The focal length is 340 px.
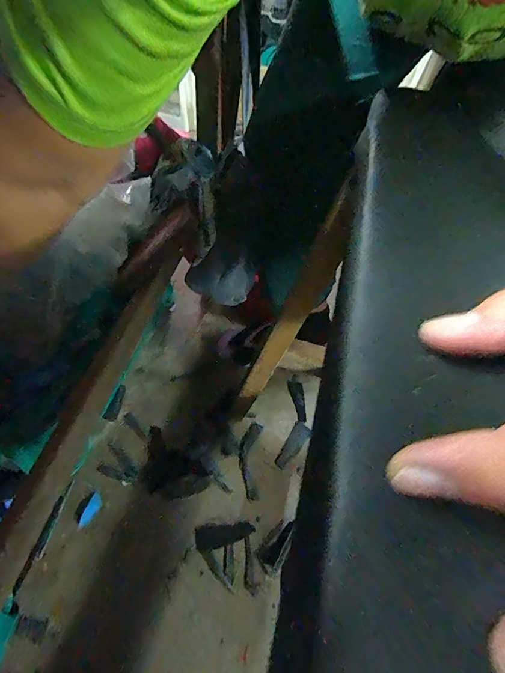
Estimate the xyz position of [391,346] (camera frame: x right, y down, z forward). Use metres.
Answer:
(0.051, 0.004, 0.126)

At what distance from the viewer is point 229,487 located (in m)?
0.58

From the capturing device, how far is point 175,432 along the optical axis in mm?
624

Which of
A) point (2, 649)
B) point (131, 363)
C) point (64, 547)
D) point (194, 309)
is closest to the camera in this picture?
point (2, 649)

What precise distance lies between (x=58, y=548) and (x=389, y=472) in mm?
591

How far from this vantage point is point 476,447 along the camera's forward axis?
0.257 feet

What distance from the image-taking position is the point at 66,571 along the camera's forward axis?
1.567ft

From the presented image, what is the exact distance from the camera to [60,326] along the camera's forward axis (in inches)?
18.89

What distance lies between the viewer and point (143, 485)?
561 millimetres

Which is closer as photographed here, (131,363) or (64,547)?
(64,547)

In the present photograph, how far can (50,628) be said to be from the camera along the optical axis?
1.429 feet

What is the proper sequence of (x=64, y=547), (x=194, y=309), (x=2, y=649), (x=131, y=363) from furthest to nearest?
1. (x=194, y=309)
2. (x=131, y=363)
3. (x=64, y=547)
4. (x=2, y=649)

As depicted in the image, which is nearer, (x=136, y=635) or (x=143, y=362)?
(x=136, y=635)

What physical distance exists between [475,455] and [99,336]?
517 millimetres

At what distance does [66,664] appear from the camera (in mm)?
416

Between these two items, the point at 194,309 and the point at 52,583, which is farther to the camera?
the point at 194,309

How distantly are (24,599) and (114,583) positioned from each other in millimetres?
113

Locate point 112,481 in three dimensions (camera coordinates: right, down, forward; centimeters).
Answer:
(-23.1, 24.0, 56.2)

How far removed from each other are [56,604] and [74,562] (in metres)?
0.05

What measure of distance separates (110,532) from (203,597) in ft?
0.55

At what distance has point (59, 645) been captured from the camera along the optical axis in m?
0.43

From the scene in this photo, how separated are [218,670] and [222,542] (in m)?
0.14

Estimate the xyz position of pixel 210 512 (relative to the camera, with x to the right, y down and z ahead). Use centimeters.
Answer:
(-6.9, 28.7, 55.3)
